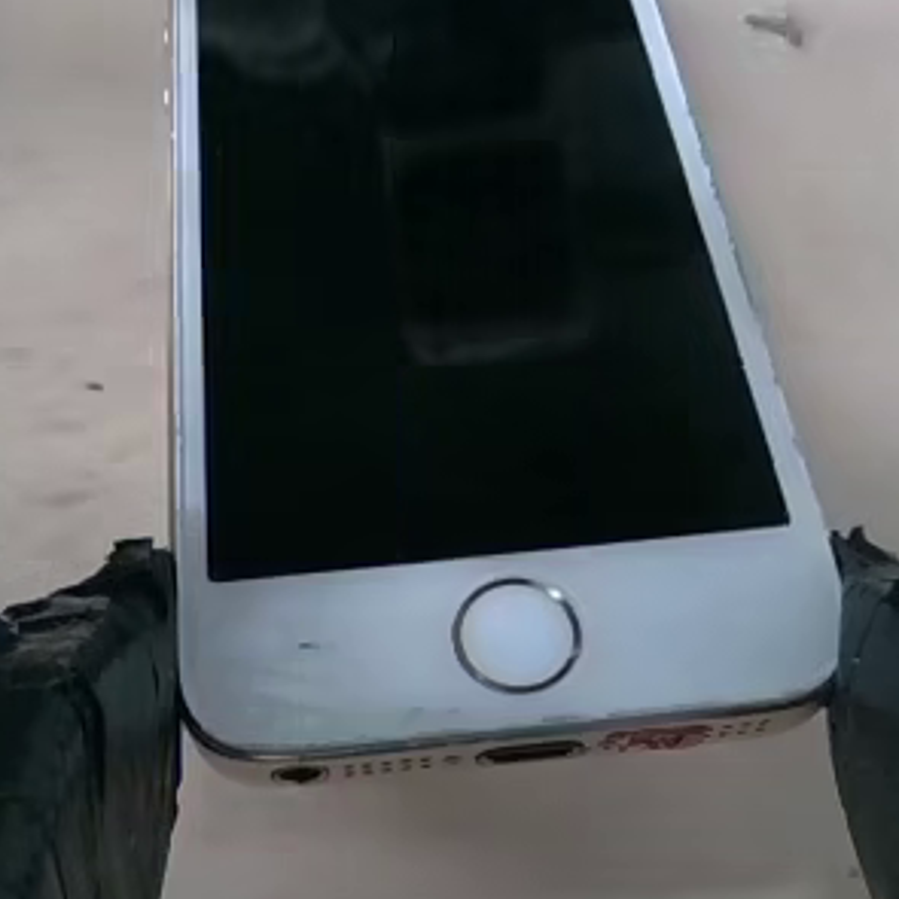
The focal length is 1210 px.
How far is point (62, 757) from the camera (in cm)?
6.9
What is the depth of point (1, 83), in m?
0.151
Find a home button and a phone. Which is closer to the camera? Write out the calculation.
Home button: at (516, 632), depth ≈ 9.7 cm
Phone: at (483, 254), depth ≈ 11.8 cm
Compare the depths: 9.7 < 11.8
Closer: home button
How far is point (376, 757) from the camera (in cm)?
9.4
